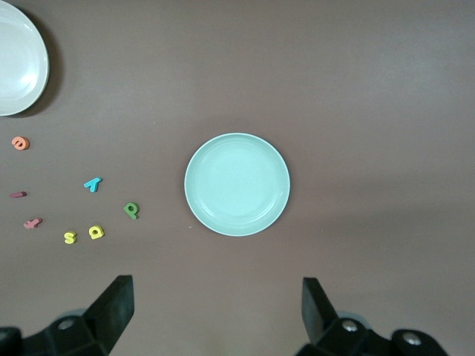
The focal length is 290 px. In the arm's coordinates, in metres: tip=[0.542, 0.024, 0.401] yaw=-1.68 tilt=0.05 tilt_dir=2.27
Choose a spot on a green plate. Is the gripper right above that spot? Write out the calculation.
Green plate: at (237, 184)
Going straight down, the gripper lands at: (238, 178)
Gap right in the image: about -0.002 m
Gap up in the image: about -0.011 m
Image right, in the arm's axes = (cos(yaw), sin(yaw)) = (cos(-1.68), sin(-1.68)) = (-0.109, -0.994)
Image up, in the arm's axes = (-sin(yaw), cos(yaw)) = (0.994, -0.109)
Move = gap right * image right + gap up * image up = -0.002 * (-0.109, -0.994) + (-0.011) * (0.994, -0.109) = (-0.011, 0.003) m
New position = tip + move = (0.542, 0.024) + (-0.011, 0.003) = (0.531, 0.027) m
Length of the move = sqrt((-0.011)^2 + 0.003^2) = 0.011 m
Lined up (within 0.02 m)? 0.011 < 0.02, so yes
